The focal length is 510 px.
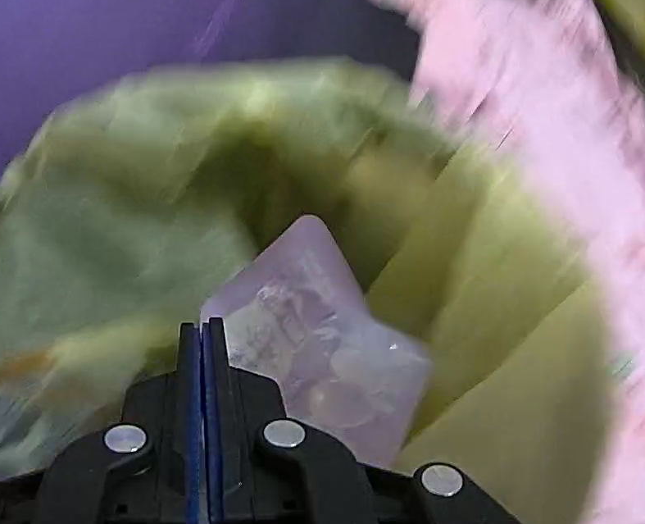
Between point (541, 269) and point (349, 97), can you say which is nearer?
point (541, 269)

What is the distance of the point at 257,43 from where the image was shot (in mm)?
549

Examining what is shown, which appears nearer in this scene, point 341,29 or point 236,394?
point 236,394

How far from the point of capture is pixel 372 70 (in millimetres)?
758

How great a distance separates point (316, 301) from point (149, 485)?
0.261 feet

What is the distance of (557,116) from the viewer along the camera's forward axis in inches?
35.13

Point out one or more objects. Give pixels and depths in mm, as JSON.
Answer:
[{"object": "yellow-green trash bag", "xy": [116, 219], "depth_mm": 150}, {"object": "pale purple packet", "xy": [319, 341], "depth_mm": 138}]

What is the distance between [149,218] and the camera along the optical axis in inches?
6.17

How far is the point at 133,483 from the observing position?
7.0cm

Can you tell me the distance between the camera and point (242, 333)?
5.34 inches

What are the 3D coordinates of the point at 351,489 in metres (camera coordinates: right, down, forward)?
(0.006, 0.034, 0.070)

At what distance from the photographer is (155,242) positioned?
0.158m

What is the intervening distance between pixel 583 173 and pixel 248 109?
812 mm

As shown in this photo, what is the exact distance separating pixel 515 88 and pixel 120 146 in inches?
37.01

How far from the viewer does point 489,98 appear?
85.9 cm

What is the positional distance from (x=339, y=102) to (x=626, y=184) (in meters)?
0.856

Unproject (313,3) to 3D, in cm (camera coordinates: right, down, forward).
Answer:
(0.3, -42.4, 76.9)

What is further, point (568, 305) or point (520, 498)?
point (568, 305)
